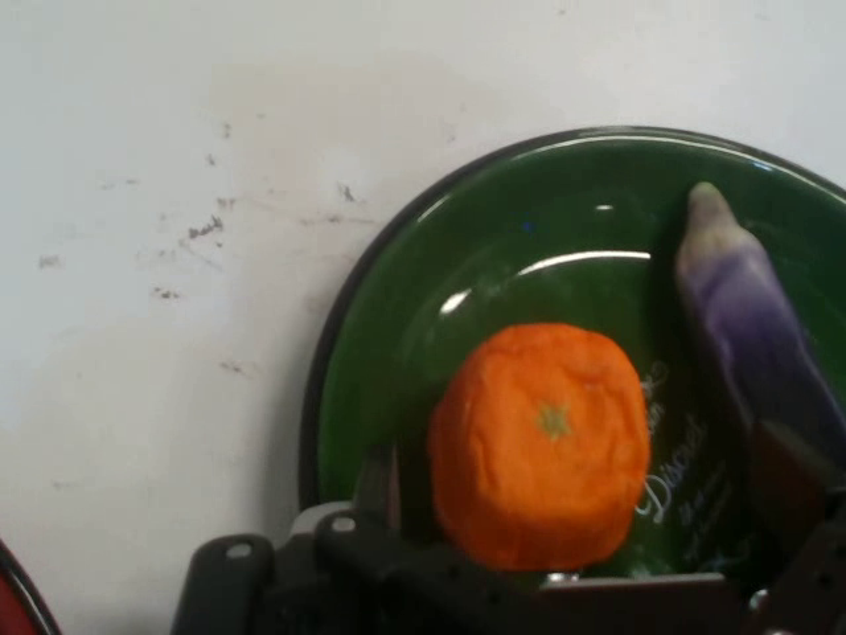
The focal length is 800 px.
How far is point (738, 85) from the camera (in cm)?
32.9
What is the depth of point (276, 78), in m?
0.294
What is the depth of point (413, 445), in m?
0.237
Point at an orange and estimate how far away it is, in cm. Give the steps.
Location: (542, 443)
Endpoints: (539, 323), (539, 570)
Span in pixels = 570 - 323 = 247 px
True span ≈ 6.5 cm
Depth = focal length · true span / span in pixels = 800 · 6.5 / 247 = 21.1 cm
